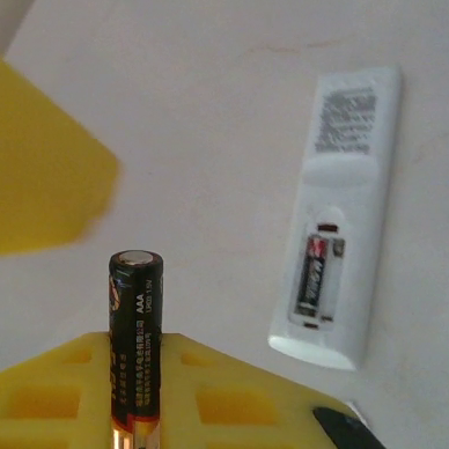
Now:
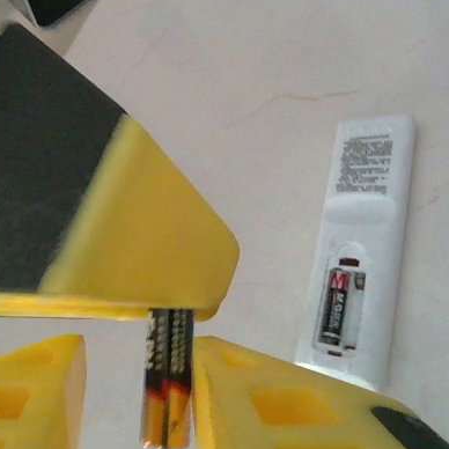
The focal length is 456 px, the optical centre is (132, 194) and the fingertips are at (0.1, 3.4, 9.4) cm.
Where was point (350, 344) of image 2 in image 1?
[327, 315]
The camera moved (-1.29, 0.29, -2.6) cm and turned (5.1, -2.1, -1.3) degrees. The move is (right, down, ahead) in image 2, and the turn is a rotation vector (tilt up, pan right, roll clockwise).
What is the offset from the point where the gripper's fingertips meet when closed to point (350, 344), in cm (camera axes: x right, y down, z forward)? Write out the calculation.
In image 1: (327, 315)
Lens distortion: small
Without the rotation = (327, 315) rotated by (-5.1, 2.1, 1.3) degrees = (350, 367)
Disparity in y = 367 - 344 = 23 px
Pixels from centre = 367 - 194 = 173 px
Depth = (focal length · move down - pixels from centre · move ahead) / disparity = (456 · 0.29 - 173 · (-2.6)) / 23 = (132.24 - (-449.8)) / 23 = 582.04 / 23 = 25.3 cm
Right of the camera = (x - centre x) · depth / focal length = (350 - 132) · 25.3 / 456 = 12.1 cm
Down from the camera = (y - centre y) · depth / focal length = (344 - 194) · 25.3 / 456 = 8.3 cm
From the fingertips = (right, down, depth) - fingertips = (12.1, 8.3, 25.3) - (0.1, 3.4, 9.4) = (12.0, 4.9, 15.9) cm
If I closed now, would that point be between the fingertips? no
